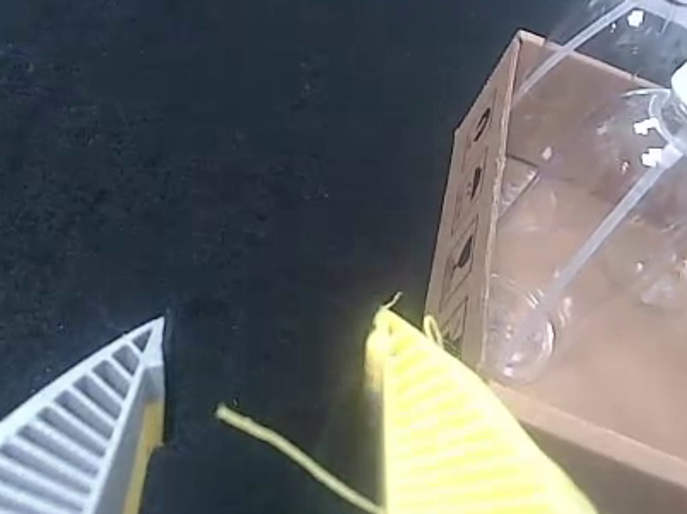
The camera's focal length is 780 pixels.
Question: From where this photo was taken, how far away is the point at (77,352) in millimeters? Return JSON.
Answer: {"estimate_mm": 207}

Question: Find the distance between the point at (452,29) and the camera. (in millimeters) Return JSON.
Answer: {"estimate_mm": 350}

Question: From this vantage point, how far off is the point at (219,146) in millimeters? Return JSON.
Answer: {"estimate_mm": 266}

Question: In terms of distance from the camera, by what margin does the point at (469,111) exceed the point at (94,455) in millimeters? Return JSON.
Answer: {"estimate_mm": 197}

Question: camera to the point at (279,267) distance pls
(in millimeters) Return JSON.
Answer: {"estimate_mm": 245}

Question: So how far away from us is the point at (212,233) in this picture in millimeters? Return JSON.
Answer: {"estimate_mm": 244}

